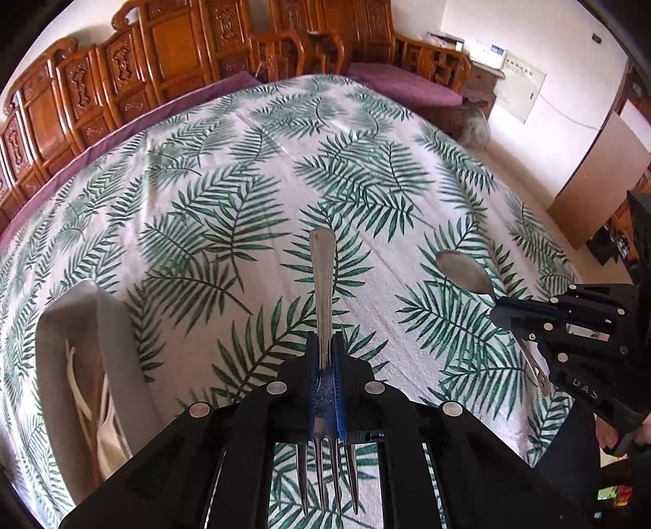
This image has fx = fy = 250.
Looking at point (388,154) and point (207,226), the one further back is point (388,154).
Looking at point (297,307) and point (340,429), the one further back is point (297,307).
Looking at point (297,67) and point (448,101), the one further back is point (448,101).
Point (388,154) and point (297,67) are 51 centimetres apart.
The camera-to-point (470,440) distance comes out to 5 centimetres.
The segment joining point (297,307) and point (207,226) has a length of 14 centimetres.
